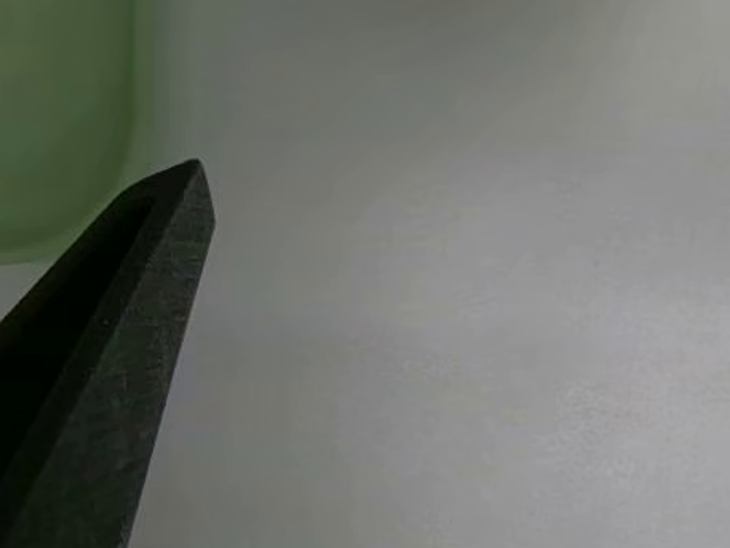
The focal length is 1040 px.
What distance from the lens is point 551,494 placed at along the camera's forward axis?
0.257 m

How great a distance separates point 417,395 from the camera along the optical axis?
25.4 centimetres

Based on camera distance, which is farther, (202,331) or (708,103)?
(202,331)

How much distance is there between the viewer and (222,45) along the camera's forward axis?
239 mm

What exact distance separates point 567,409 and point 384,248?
0.197 ft

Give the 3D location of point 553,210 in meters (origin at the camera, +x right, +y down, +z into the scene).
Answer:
(0.045, -0.015, 0.242)

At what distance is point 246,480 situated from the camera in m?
0.262

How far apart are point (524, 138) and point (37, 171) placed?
111 millimetres

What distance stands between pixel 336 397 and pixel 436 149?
6.5 centimetres

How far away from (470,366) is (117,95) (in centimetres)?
10.3

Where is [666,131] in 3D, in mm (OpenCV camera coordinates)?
(71, -33, 236)

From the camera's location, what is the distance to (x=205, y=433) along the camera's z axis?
26.0 cm

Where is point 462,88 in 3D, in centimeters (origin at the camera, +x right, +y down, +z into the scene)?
(2.3, -4.3, 23.8)

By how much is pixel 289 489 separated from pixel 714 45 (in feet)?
0.486

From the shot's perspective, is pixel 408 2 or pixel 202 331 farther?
pixel 202 331

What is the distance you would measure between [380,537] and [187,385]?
0.199 feet

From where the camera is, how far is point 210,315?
0.832 feet

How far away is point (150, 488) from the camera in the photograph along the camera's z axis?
0.867 feet

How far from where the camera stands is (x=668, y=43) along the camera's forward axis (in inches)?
9.12

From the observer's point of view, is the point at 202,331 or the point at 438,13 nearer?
the point at 438,13

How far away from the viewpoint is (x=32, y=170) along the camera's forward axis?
0.810ft
